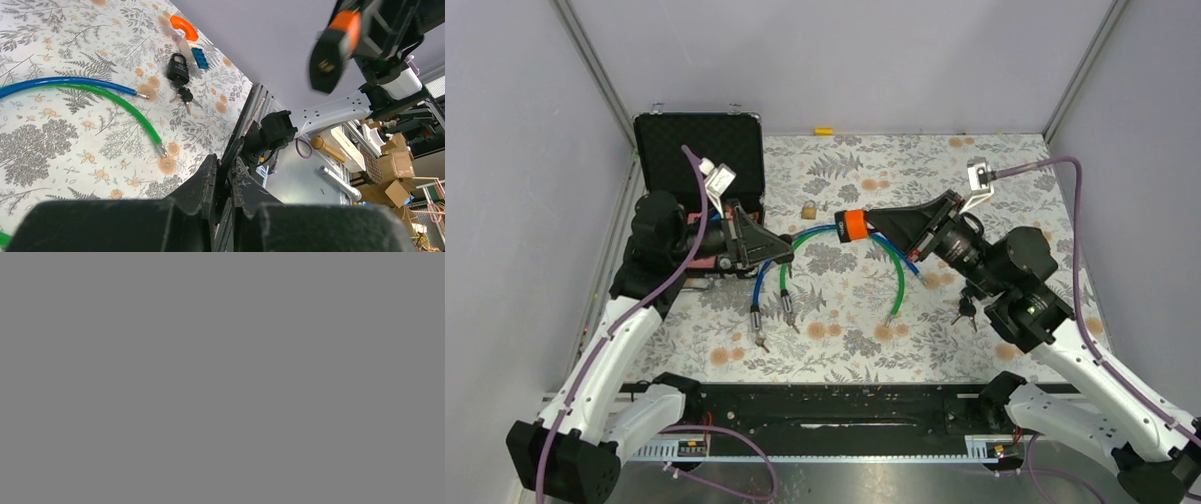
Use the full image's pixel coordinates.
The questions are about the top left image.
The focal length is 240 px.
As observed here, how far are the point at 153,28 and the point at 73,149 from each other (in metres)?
0.408

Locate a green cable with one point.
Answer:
(131, 112)

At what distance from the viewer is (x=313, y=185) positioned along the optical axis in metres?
0.802

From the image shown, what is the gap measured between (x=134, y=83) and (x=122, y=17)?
0.200m

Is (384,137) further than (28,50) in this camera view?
Yes

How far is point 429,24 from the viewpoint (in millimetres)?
275

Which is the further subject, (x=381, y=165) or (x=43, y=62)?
(x=381, y=165)

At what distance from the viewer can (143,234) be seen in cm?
3.1

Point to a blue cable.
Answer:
(61, 80)

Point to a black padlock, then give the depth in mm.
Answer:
[177, 68], 598 mm

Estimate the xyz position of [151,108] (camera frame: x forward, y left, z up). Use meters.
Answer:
(0.523, 0.157, 0.038)

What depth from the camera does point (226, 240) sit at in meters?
0.485

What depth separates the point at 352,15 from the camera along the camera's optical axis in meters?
0.162

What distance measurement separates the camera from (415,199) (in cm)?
350.0

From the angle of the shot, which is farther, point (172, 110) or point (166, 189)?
point (172, 110)

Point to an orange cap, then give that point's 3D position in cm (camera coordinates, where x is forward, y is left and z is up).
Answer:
(345, 21), at (15.7, -8.3, 7.0)

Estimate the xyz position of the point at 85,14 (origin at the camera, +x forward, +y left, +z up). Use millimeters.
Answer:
(528, 304, 247)

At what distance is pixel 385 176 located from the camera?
2.778 meters

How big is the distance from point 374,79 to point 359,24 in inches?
8.64

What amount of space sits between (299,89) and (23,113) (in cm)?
78.0

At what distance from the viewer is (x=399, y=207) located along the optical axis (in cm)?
290.8

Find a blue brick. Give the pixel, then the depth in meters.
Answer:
(200, 58), 0.646 meters
